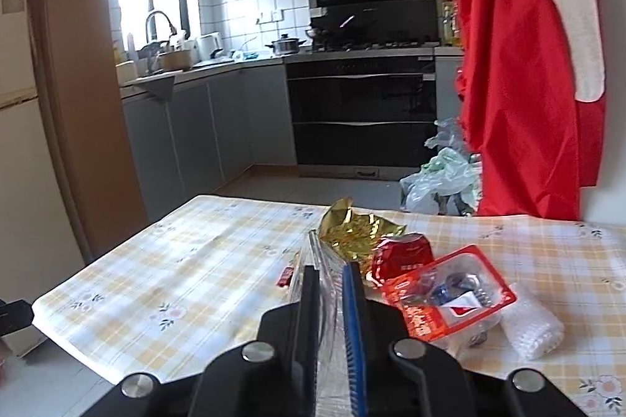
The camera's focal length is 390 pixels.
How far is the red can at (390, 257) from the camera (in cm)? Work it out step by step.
Real span ≈ 9.3 cm
Edges: (370, 267), (428, 241)
Apparent span = sqrt((428 - 370)^2 + (267 - 241)^2) = 64 px
Depth = focal length * real span / apparent span = 390 * 9.3 / 64 = 56.7 cm
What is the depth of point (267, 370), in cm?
7.5
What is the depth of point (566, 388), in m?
0.342
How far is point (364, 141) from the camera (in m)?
2.307
